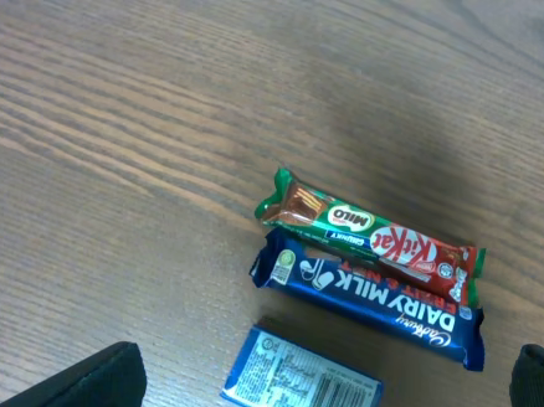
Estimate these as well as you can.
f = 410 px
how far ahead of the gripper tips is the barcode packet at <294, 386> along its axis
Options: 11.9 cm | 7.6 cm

7.6 cm

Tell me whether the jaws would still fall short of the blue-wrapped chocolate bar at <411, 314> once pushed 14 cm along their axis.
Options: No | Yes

No

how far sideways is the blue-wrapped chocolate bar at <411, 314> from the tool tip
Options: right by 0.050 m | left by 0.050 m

right by 0.050 m

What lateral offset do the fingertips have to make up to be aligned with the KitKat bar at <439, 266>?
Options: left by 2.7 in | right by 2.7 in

right by 2.7 in

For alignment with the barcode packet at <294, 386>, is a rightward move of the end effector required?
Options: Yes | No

No

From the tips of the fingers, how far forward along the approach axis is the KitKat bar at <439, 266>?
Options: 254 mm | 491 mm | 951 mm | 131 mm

131 mm

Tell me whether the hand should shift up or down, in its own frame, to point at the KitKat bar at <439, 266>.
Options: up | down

down

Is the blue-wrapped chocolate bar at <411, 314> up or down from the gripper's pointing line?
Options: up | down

down

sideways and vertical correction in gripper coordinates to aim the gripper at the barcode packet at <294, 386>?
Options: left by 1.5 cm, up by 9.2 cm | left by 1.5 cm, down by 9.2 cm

left by 1.5 cm, down by 9.2 cm

